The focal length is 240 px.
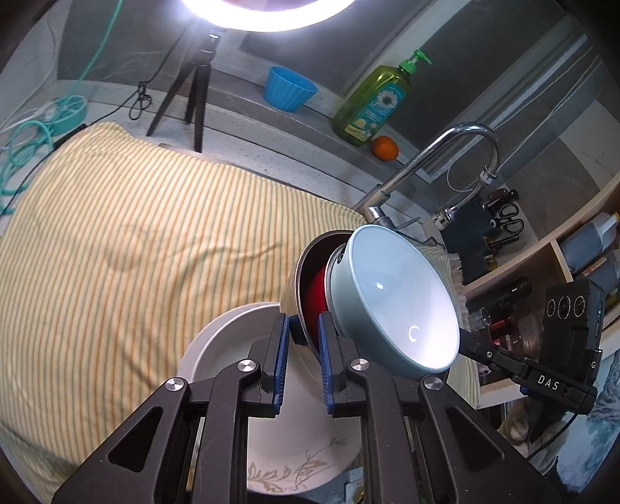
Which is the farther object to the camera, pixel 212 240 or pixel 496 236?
pixel 496 236

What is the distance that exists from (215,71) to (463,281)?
2.747 feet

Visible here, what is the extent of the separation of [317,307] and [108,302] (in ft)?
0.666

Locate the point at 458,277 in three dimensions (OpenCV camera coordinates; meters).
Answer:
(0.413, 0.053, 0.545)

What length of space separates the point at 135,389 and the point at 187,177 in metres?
0.270

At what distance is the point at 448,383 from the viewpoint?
0.372 m

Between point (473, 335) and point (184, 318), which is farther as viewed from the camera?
point (184, 318)

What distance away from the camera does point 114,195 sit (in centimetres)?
21.5

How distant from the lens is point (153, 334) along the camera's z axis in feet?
0.597

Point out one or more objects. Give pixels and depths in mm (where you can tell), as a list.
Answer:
- yellow striped cloth (136, 240): 211 mm
- green soap bottle (372, 105): 411 mm
- light blue bowl (395, 299)
- faucet (422, 157): 344 mm
- blue cup (289, 90): 375 mm

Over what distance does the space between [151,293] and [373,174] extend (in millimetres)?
543

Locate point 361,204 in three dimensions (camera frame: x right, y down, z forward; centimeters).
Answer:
(11.0, -10.3, 45.0)

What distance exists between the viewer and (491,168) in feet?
1.136

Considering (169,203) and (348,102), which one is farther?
(348,102)

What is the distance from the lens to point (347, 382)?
7.3 cm

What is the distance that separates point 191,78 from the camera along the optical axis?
325 millimetres

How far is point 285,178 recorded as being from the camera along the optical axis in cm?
45.5

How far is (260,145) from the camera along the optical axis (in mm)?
465
